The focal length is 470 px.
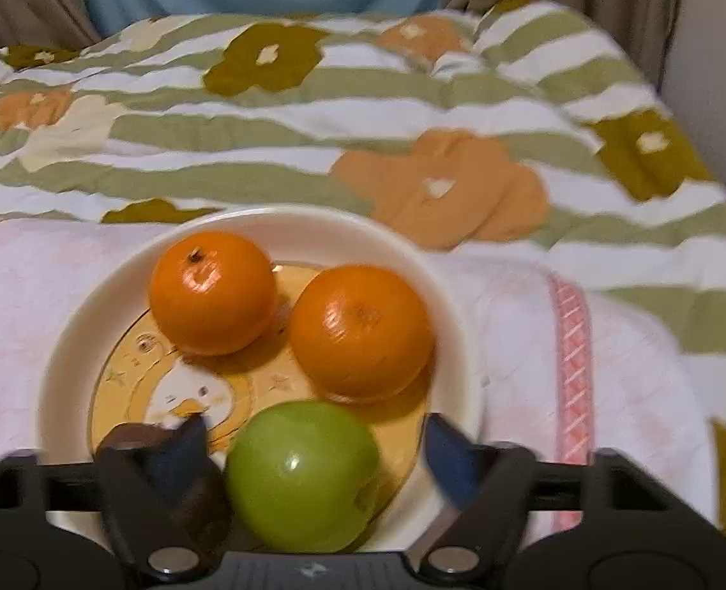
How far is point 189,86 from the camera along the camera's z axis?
81.6 cm

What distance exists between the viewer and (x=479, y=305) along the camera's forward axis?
243 mm

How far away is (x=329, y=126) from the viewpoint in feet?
2.241

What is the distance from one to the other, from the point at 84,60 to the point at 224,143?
786 millimetres

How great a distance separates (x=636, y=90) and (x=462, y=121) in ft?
1.235

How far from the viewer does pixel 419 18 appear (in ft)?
3.143

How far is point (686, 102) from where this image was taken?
91.3 cm

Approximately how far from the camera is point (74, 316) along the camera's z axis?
0.681 ft

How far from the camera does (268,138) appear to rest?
676mm

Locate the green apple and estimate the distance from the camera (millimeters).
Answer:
[305,476], 116 millimeters

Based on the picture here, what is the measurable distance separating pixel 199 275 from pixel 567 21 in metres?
0.931

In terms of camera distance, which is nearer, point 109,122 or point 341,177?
point 341,177

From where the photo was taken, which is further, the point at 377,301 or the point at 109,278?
the point at 109,278

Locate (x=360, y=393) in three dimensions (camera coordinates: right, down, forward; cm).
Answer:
(-0.1, 3.9, 18.5)

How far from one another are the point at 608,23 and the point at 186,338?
4.253ft

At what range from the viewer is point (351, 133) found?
0.670m

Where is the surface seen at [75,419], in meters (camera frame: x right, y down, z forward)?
(-0.136, 0.059, 0.191)

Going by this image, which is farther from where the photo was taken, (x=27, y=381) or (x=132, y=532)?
(x=27, y=381)
